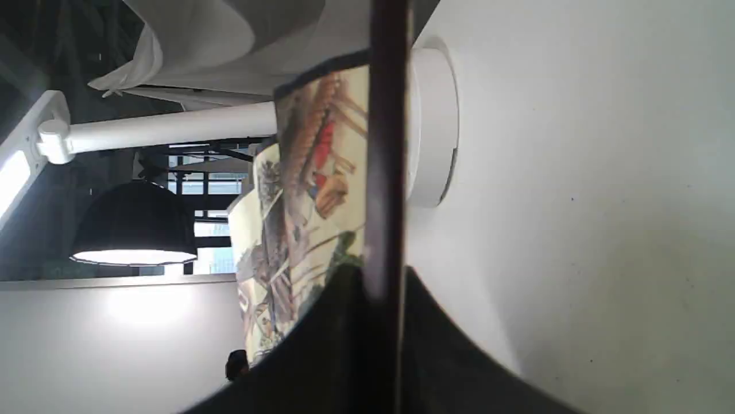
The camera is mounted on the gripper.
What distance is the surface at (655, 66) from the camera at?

20.1 centimeters

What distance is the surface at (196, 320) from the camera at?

321.2 centimeters

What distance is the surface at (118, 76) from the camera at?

237.3 centimeters

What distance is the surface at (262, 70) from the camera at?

234.4 centimeters

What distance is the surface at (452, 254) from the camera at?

42.6 centimeters

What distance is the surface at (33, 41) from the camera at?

444.9 centimeters

